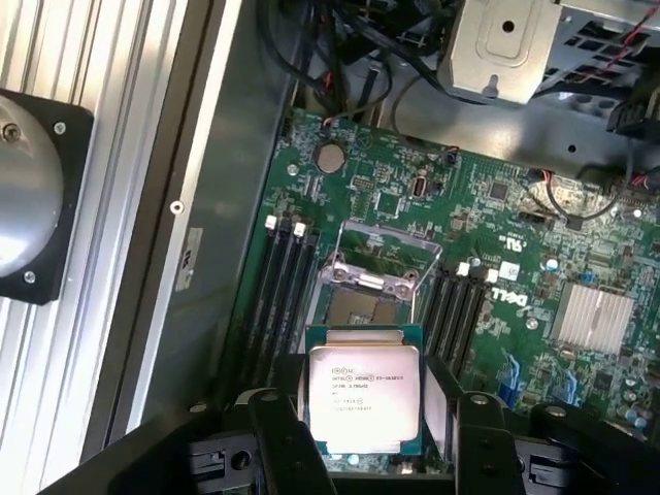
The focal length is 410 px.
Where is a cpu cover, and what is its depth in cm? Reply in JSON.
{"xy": [371, 276], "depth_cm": 28.4}
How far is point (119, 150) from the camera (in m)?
0.319
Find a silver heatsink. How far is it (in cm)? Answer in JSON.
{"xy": [594, 312], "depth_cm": 27.6}
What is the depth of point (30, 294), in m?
0.316
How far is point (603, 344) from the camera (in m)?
0.277
